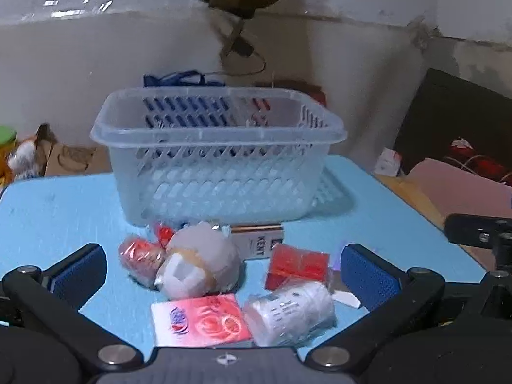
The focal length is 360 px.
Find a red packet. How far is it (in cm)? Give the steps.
Position in the image: (289, 261)
Edges: (269, 265), (327, 277)
Size in pixels = √((327 − 269)² + (277 − 265)²) = 59 px
Real size ≈ 5.6 cm
Depth = focal length × real size / size in pixels = 360 × 5.6 / 59 = 34.2 cm
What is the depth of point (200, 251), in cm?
30.3
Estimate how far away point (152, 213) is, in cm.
40.4
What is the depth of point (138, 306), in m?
0.302
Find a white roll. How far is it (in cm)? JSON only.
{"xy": [278, 318], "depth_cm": 25.5}
